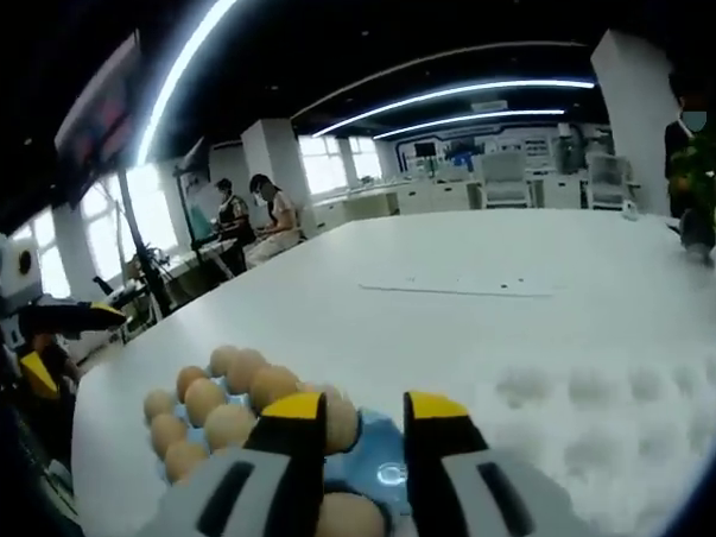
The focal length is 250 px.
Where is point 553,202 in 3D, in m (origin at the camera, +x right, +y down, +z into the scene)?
(1.768, -0.622, 1.689)

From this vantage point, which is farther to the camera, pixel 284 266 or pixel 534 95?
pixel 534 95

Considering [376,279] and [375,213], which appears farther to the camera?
[375,213]

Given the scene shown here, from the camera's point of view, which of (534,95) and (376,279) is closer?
(376,279)

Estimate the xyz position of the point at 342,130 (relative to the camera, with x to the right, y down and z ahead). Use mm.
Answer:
(-410, -3508, 5613)

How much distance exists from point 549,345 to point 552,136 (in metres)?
7.54

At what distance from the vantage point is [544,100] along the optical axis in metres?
3.57

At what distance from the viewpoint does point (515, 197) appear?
1.87 meters

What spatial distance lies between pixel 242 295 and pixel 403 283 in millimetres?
353

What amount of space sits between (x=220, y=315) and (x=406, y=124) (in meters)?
6.75

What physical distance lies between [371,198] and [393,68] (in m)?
2.19

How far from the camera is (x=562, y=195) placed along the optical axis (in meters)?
1.60

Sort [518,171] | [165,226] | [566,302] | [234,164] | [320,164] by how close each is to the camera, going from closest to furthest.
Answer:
[566,302], [518,171], [165,226], [234,164], [320,164]

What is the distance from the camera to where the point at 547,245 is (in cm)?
37.7

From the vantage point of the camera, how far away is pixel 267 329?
1.115 feet

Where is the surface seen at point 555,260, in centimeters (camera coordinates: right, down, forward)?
(32.2, -1.6, 31.4)

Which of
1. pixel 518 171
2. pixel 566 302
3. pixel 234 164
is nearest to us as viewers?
pixel 566 302

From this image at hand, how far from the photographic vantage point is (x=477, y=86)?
3.22 metres

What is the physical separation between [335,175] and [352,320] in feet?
19.48

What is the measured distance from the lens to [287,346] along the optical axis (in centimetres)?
28.7

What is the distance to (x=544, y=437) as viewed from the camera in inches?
3.84

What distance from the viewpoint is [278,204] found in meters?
2.09

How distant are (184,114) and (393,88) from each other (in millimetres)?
3564
